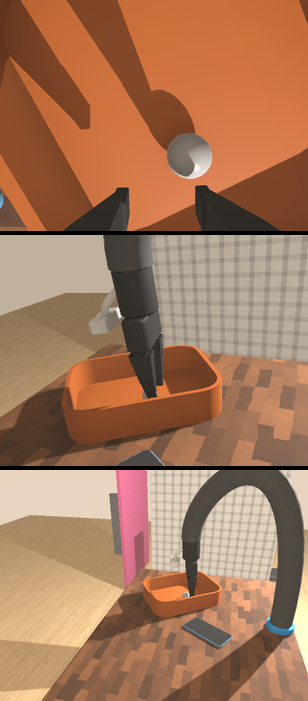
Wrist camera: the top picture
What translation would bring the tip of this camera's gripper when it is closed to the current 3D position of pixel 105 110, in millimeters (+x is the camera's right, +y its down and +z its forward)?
(-41, -55, 29)

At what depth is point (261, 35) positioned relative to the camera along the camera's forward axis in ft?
0.55

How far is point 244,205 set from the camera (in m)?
0.18

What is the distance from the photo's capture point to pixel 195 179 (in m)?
0.18

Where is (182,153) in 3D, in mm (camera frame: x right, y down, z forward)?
(18, 24, 147)

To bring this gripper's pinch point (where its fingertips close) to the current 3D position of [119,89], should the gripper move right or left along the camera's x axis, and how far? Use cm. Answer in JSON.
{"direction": "left", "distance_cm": 3.0}

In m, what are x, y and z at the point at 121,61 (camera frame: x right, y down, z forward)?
(-0.023, -0.038, 0.165)

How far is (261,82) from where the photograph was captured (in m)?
0.17

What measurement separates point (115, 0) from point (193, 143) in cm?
11.1

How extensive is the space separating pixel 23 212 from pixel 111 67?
0.10 m

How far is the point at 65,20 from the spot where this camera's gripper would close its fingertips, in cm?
13.6

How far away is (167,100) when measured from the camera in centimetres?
17.0

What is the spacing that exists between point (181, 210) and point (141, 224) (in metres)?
0.03

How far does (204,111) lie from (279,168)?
0.252 feet

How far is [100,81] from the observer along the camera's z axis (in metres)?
0.17

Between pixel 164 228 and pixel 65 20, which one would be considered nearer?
pixel 65 20

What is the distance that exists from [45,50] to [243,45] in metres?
0.14

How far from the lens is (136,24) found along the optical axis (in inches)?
6.40

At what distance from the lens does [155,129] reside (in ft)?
0.57

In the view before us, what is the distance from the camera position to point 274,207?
186mm

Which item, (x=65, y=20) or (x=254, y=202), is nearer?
(x=65, y=20)

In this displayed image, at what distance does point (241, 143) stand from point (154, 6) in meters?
0.12

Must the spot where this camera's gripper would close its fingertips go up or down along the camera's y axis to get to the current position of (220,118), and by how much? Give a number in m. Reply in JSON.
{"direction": "up", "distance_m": 0.049}

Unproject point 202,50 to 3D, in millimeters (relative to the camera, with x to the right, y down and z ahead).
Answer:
(35, -47, 167)
